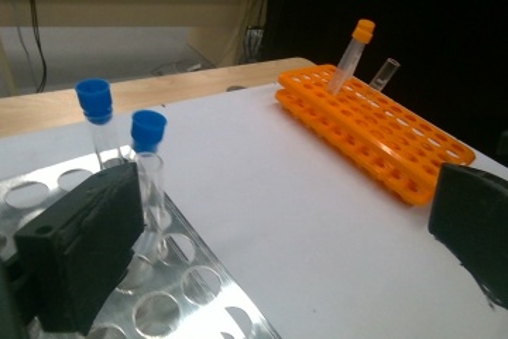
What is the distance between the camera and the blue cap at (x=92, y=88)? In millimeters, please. Roughly 147 millimetres.
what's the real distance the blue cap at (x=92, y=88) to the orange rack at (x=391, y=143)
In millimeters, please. Roughly 304 millimetres.
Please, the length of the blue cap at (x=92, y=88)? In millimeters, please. Roughly 22 millimetres.
